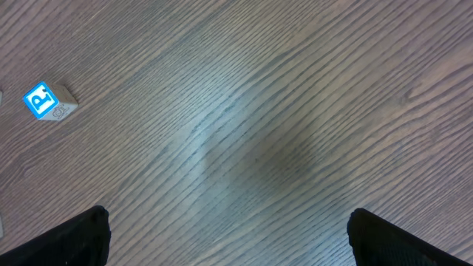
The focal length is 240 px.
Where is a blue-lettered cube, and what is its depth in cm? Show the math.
Location: (49, 102)
Opposite edges: (34, 114), (66, 88)
Span in the image = sqrt((66 - 34)^2 + (114 - 88)^2) = 41 px
Real span ≈ 4.2 cm
Depth = focal length * real span / span in the image = 240 * 4.2 / 41 = 24.6 cm
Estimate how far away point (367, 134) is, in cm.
26.0
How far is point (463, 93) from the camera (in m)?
0.253
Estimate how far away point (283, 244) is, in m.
0.267
